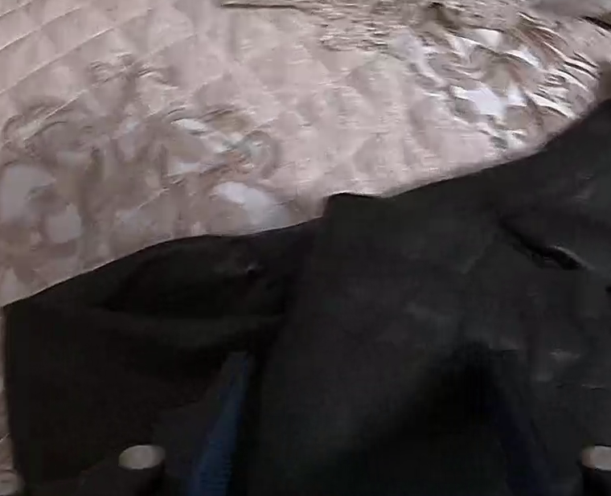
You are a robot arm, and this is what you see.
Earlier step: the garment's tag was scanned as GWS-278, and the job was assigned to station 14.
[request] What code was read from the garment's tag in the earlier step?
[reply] GWS-278
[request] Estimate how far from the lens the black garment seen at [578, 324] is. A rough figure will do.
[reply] 13 cm, roughly.
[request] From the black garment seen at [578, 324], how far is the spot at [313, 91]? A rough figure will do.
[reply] Just about 13 cm.
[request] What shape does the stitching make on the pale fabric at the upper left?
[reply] Diamonds
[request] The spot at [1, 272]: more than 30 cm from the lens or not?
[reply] no
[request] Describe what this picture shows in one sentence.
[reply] A black garment lies spread out on a pale pinkish-beige quilted cover with a floral pattern, with parts of a gripper visible along the bottom edge.
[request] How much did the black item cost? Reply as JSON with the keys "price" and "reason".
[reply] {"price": null, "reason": "The price can't be told from the photo."}
